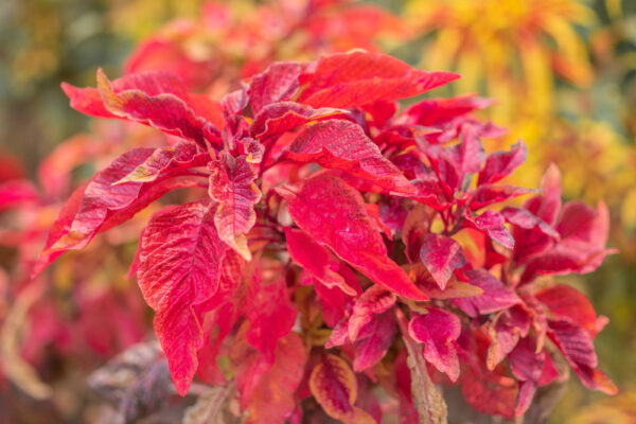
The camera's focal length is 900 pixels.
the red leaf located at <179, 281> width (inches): 1.8
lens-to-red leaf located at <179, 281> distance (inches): 19.9
